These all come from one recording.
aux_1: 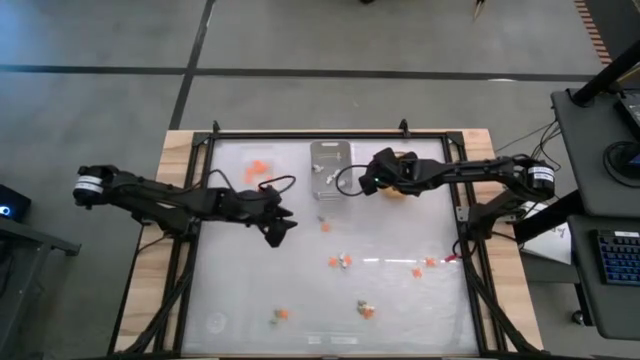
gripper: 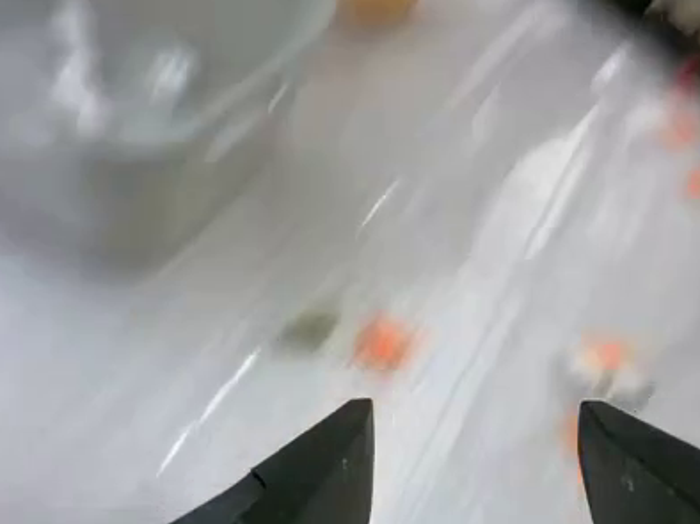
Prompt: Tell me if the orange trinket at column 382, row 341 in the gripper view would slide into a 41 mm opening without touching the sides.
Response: yes

